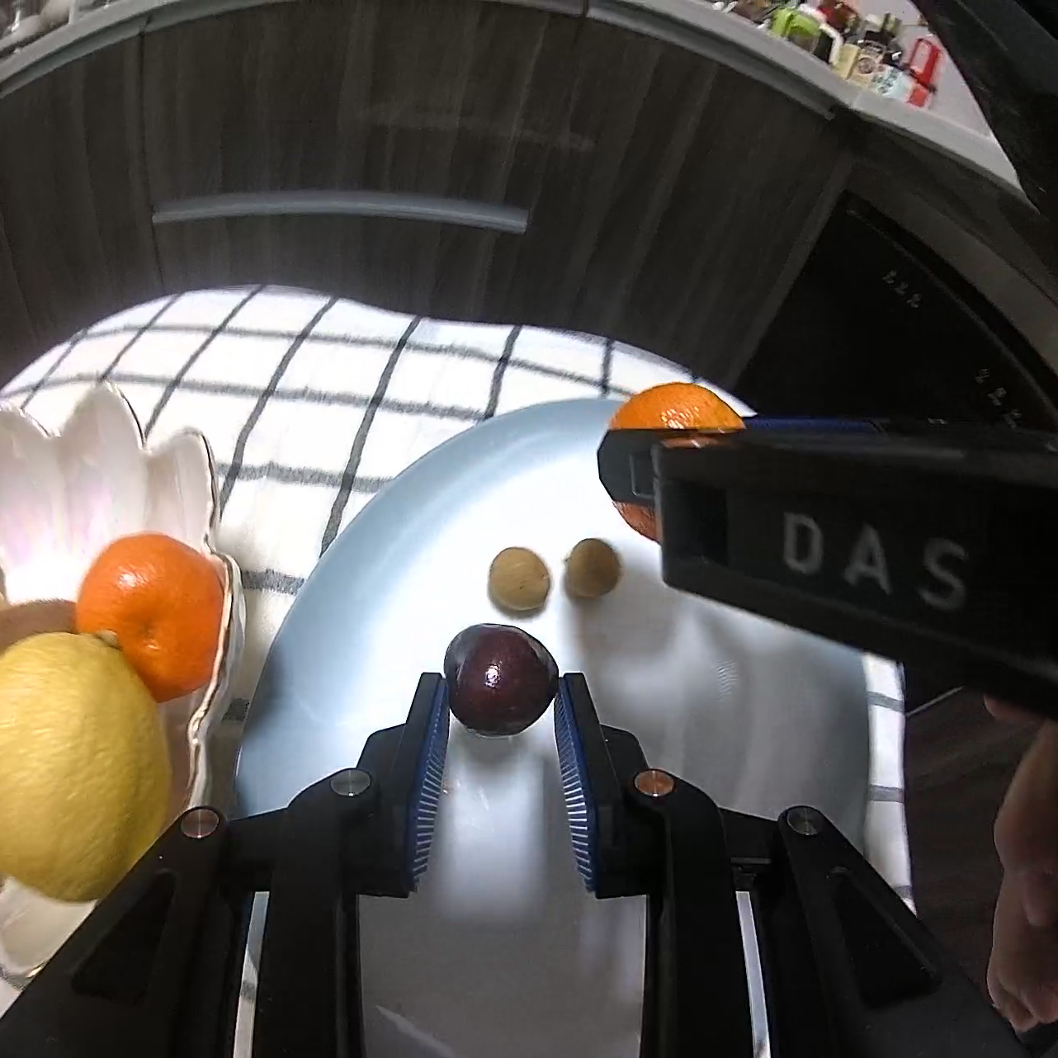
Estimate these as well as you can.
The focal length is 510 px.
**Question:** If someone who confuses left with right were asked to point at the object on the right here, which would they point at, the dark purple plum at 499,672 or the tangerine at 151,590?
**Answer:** The tangerine

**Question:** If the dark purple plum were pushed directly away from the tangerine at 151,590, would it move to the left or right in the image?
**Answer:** Right

